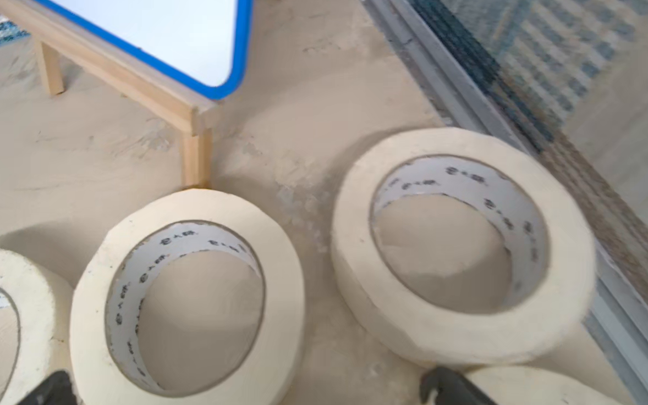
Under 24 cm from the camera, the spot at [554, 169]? No.
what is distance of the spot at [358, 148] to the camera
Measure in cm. Around 26.4 cm.
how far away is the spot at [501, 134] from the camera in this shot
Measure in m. Around 0.333 m.
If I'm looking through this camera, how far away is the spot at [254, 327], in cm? Around 20.4 cm.
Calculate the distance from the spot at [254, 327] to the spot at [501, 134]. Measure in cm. Around 24.9 cm.
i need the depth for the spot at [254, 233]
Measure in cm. Around 19.1 cm.
